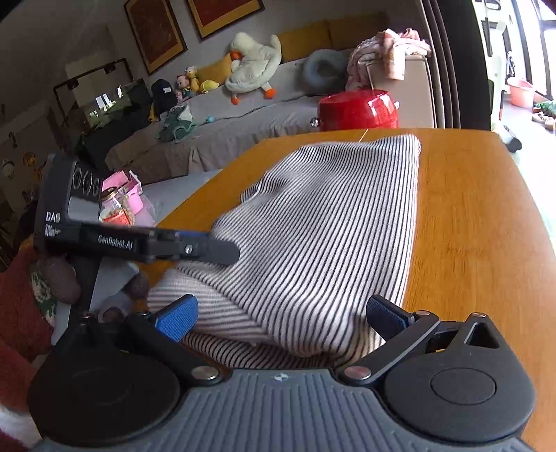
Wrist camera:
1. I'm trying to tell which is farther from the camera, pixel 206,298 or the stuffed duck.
stuffed duck
